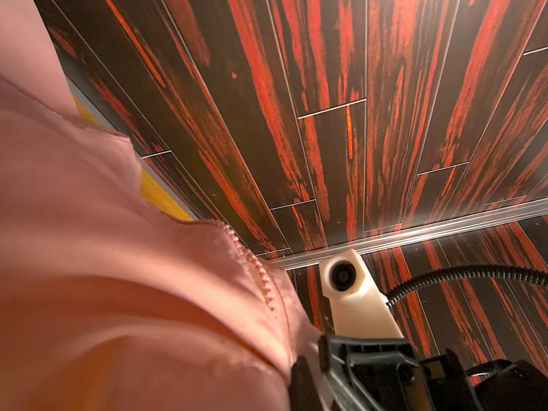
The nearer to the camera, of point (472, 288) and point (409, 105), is point (409, 105).
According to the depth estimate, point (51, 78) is 11.7 inches from the camera.
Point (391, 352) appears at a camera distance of 5.2 inches.
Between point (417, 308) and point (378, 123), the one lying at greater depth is point (417, 308).
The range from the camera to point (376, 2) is 13.0 inches.
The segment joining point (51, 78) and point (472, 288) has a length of 36.5 inches.
